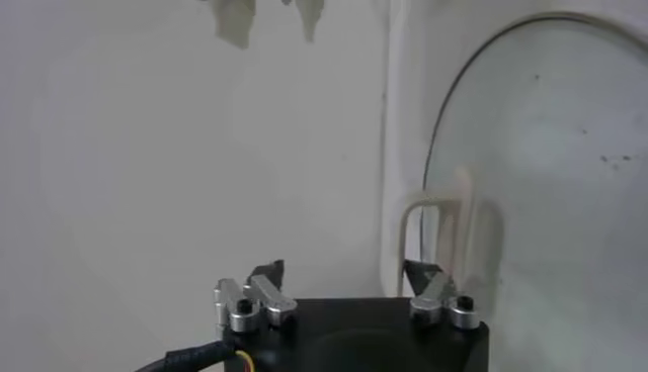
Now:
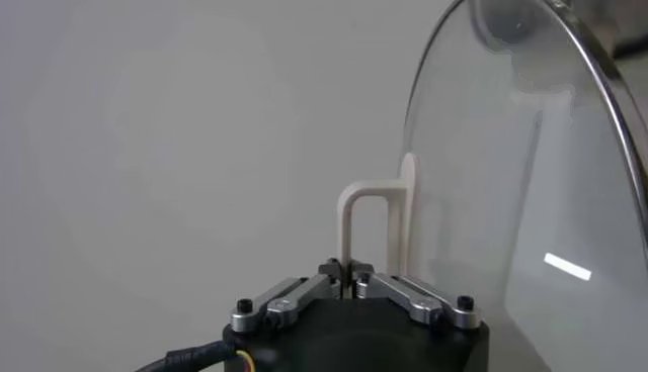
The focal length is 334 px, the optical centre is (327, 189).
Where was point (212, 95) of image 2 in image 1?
[65, 89]
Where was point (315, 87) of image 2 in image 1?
[167, 75]
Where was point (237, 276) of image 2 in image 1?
[116, 270]
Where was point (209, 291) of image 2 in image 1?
[89, 289]
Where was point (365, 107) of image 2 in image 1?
[218, 92]
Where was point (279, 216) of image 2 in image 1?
[151, 206]
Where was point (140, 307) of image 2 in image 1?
[17, 314]
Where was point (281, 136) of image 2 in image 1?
[141, 126]
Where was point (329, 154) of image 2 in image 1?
[190, 140]
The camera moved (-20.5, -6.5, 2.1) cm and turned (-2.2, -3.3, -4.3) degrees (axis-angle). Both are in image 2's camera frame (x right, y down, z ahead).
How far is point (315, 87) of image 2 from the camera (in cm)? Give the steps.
Match in image 1: (167, 75)
Lens distortion: small
With the camera's turn undone = (167, 75) rotated by (2.2, 3.3, 4.3) degrees = (197, 53)
Parallax in x = 197 - 315 = -118 px
Pixels from centre = 197 - 327 = -130 px
Depth = (focal length × move right - pixels from centre × move ahead) / parallax = (334 × (-20.5) - (-130) × 2.1) / (-118) = (-6847 - (-273)) / (-118) = -6574 / (-118) = 55.7 cm
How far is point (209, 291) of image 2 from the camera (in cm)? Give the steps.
Match in image 1: (89, 289)
Lens distortion: small
With the camera's turn undone = (89, 289) rotated by (2.2, 3.3, 4.3) degrees = (113, 255)
Parallax in x = 113 - 209 = -96 px
Pixels from centre = 113 - 327 = -214 px
Depth = (focal length × move right - pixels from centre × move ahead) / parallax = (334 × (-20.5) - (-214) × 2.1) / (-96) = (-6847 - (-449.4)) / (-96) = -6397.6 / (-96) = 66.6 cm
